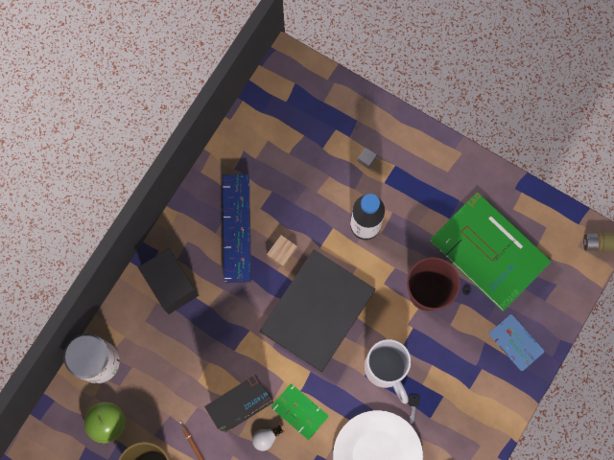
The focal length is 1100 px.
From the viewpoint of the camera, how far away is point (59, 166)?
108.50 inches

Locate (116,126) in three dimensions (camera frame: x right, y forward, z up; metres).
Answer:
(-0.481, 2.777, 0.263)

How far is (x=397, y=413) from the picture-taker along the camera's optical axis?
1874 mm

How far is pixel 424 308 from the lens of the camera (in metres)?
1.80

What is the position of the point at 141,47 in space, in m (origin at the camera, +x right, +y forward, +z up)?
(-0.424, 2.821, 0.469)

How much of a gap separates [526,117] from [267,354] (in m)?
1.19

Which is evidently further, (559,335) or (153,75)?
(153,75)

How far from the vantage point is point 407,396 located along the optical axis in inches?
70.99

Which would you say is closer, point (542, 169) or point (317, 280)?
point (317, 280)

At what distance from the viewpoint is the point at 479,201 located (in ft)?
6.35

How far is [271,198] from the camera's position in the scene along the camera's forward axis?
1954 mm

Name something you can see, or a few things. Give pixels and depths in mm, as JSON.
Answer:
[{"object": "bottle", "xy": [367, 217], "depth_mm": 1801}, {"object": "cube", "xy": [366, 158], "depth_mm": 1943}]

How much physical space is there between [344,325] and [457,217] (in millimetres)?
276

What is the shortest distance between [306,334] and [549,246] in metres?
0.46

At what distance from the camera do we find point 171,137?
1.81 meters

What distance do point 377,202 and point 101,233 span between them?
1.13 meters

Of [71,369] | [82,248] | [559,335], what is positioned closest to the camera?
[71,369]

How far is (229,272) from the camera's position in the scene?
1894 mm
